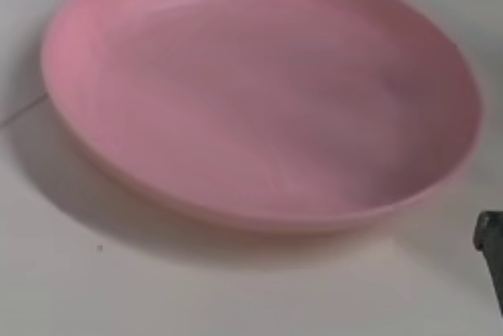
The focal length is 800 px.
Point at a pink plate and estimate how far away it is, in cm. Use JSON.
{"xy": [260, 85], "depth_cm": 36.9}
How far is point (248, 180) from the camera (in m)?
0.323
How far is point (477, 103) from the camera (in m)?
0.334
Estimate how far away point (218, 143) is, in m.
0.338
